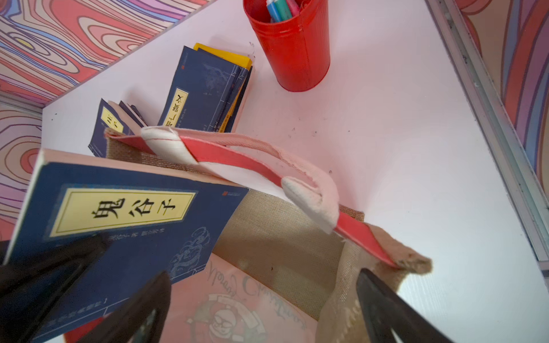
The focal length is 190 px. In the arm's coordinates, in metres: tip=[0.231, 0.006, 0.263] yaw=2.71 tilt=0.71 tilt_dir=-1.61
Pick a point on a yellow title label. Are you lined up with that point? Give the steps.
Yellow title label: at (121, 209)
Where the gripper would land if lowered vertically: (312, 229)
Gap right in the image ≈ -0.112 m
Gap up in the image ≈ 0.031 m
Image right, in the arm's axes = (cos(yaw), sin(yaw)) = (cos(2.71), sin(2.71)) = (-0.908, 0.418)
Image up, in the arm's axes = (-sin(yaw), cos(yaw)) = (-0.418, -0.908)
Move = gap right × image right + gap up × image up = -0.112 × (-0.908, 0.418) + 0.031 × (-0.418, -0.908) = (0.089, -0.075) m
New position = tip + move = (0.231, 0.006) + (0.089, -0.075) = (0.320, -0.069) m
Distance to move = √(0.089² + (-0.075)²) = 0.116 m
Lined up (within 0.02 m)? 0.116 ≥ 0.02, so no
